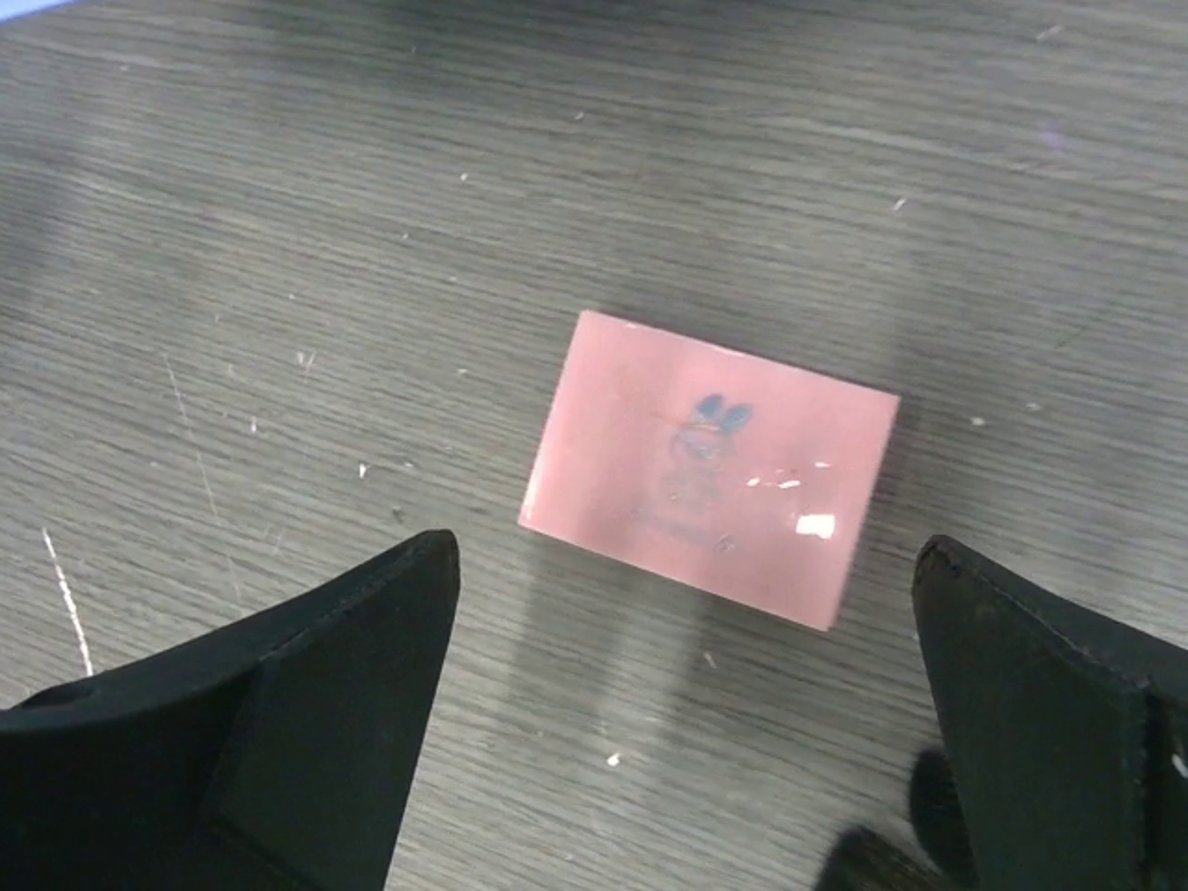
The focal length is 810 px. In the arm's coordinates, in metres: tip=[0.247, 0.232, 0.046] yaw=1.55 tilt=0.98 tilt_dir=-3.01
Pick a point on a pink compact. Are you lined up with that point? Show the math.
Pink compact: pixel (713, 450)
Going straight down, the gripper lands at: (711, 549)
Error right in the picture ≈ 0.002 m
Error up in the picture ≈ 0.022 m
Picture right, in the arm's axes = (cos(yaw), sin(yaw)) = (cos(1.55), sin(1.55)) = (0.021, 1.000)
Picture up, in the arm's axes = (-sin(yaw), cos(yaw)) = (-1.000, 0.021)
Move = error right · picture right + error up · picture up = 0.002 · (0.021, 1.000) + 0.022 · (-1.000, 0.021) = (-0.022, 0.002) m
Target = tip + move = (0.247, 0.232) + (-0.022, 0.002) = (0.225, 0.234) m
Length of the move = √((-0.022)² + 0.002²) = 0.022 m
Lined up (within 0.02 m)? 0.022 ≥ 0.02, so no
